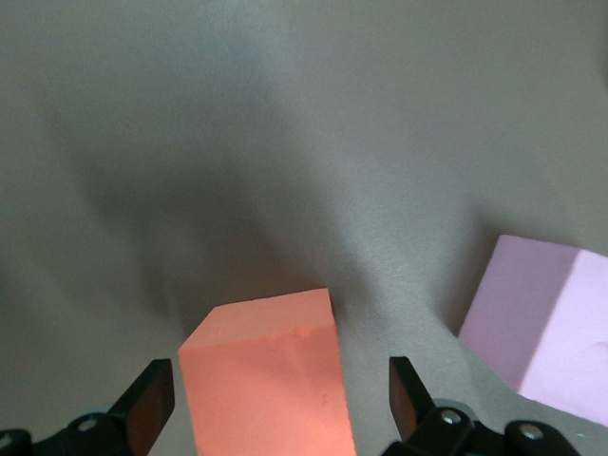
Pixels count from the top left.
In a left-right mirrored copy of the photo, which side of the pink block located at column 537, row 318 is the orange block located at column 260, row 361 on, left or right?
right
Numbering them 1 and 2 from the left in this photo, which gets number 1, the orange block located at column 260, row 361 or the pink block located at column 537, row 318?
the orange block
